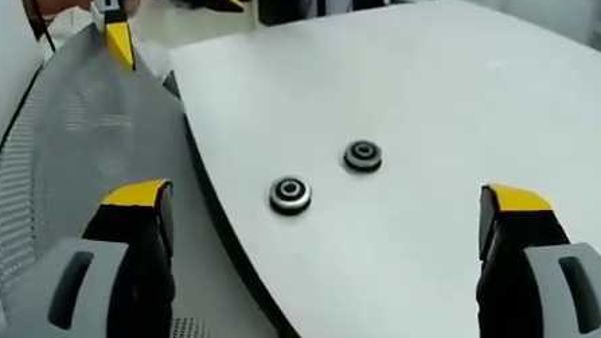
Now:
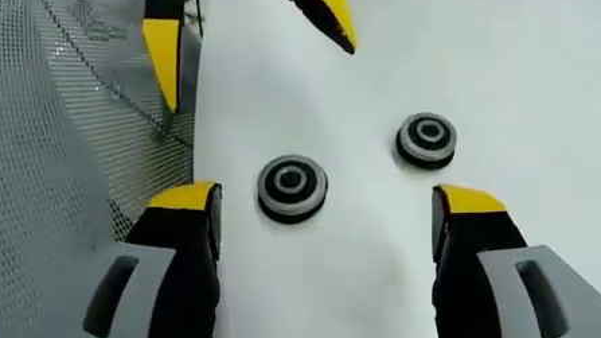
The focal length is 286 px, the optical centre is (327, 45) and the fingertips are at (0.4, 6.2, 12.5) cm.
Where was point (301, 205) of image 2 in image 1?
[298, 202]
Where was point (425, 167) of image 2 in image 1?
[366, 171]
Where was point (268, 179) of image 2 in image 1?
[277, 188]
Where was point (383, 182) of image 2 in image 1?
[343, 184]
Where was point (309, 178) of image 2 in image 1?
[301, 186]
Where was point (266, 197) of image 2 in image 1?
[276, 198]
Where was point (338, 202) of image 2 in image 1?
[319, 200]
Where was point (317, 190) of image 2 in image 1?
[306, 193]
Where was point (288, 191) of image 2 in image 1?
[289, 194]
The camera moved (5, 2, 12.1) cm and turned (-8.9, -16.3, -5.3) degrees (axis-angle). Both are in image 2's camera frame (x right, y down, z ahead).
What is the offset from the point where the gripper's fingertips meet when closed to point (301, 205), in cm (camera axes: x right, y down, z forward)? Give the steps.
In image 1: (298, 202)
Lens distortion: too large to triangulate
Depth by eye ≈ 14.1 cm
Right of the camera ≈ -1.5 cm
Down from the camera ≈ 8.9 cm
Offset = (right, down, depth) − fingertips = (-1.5, 8.9, 14.1) − (0.4, 6.2, 12.5) = (-1.9, 2.7, 1.6) cm
Between the fingers? no
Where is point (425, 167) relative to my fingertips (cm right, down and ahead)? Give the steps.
In image 1: (366, 171)
Lens distortion: large, but it mostly cancels out here
Corrected for the turn = (366, 171) rotated by (8.9, 16.3, 5.3) degrees = (439, 135)
Disparity in y = 135 − 167 = -32 px
Pixels from centre = 135 − 45 = 90 px
Depth = (focal length × move down − pixels from centre × move ahead) / disparity = (286 × 2 − 90 × 12.1) / (-32) = (572 − 1089) / (-32) = -517 / (-32) = 16.2 cm
Right of the camera ≈ 6.2 cm
Down from the camera ≈ 7.7 cm
Offset = (right, down, depth) − fingertips = (6.2, 7.7, 16.2) − (0.4, 6.2, 12.5) = (5.8, 1.5, 3.7) cm
Between the fingers? no
